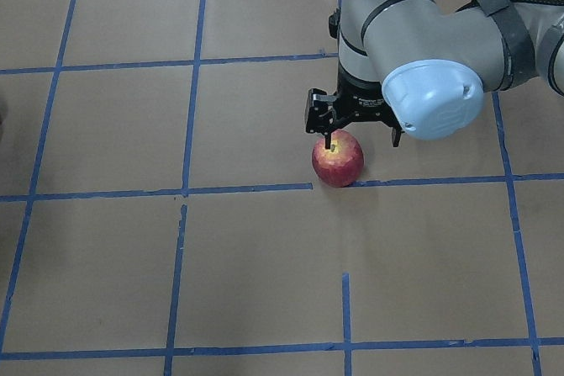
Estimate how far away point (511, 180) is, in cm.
87.3
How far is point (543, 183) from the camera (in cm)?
86.8
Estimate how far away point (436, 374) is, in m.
0.766
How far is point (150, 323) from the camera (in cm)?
81.4
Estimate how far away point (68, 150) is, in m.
0.939
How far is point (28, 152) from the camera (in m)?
0.942
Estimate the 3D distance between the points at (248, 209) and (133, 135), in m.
0.238
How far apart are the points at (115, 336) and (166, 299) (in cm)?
8.2
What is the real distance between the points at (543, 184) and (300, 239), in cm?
36.7
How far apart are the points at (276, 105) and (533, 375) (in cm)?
54.8
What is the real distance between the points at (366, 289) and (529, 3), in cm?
44.9
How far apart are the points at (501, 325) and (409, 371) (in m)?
0.138
